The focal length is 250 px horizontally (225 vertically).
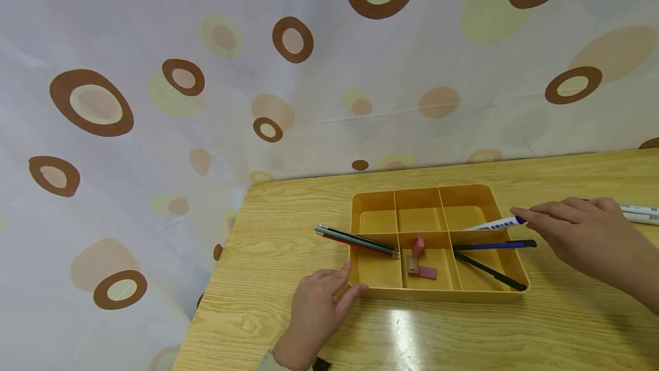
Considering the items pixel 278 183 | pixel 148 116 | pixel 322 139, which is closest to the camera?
pixel 148 116

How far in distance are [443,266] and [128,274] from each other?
56.0 cm

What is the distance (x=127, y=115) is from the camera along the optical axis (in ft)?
1.314

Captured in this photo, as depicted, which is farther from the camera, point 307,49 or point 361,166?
point 361,166

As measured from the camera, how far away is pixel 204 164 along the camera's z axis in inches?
23.47

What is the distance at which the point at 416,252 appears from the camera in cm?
46.0

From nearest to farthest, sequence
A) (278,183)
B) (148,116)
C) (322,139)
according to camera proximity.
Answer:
(148,116)
(322,139)
(278,183)

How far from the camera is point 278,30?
16.78 inches

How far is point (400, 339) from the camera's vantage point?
411 mm

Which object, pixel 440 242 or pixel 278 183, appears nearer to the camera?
pixel 440 242

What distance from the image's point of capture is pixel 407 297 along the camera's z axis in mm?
452

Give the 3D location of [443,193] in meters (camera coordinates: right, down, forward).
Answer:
(0.230, 0.014, 0.490)

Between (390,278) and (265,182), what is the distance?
0.473 meters

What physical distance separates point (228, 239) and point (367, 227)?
36.0cm

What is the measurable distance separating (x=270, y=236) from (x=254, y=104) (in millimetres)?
344

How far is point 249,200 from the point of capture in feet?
2.443

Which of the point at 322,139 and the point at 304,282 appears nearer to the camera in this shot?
the point at 304,282

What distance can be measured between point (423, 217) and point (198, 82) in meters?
0.539

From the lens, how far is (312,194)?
26.97 inches

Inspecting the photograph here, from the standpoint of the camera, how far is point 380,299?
0.464 m

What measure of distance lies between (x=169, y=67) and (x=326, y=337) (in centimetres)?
55.3

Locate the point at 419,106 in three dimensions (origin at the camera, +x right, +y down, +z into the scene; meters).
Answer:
(0.193, -0.178, 0.512)

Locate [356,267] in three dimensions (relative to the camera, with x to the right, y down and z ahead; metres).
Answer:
(0.067, 0.180, 0.512)
